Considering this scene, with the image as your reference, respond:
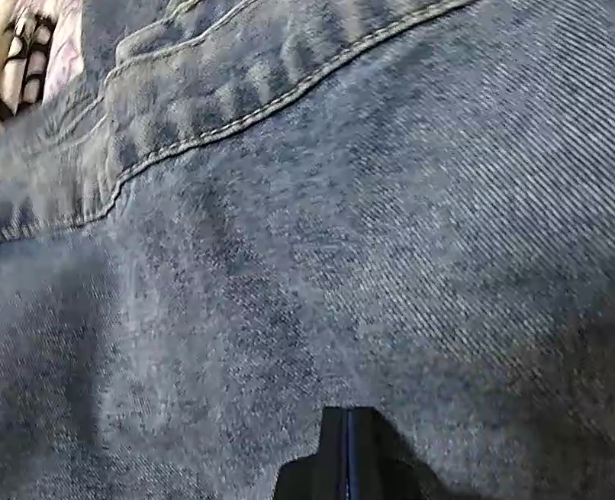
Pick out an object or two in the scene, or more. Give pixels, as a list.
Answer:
- faded blue denim garment (423,171)

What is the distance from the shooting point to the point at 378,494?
0.274 ft

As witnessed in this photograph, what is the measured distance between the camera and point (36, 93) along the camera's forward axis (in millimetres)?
373

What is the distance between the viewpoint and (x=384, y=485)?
86mm

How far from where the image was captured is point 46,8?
418 mm
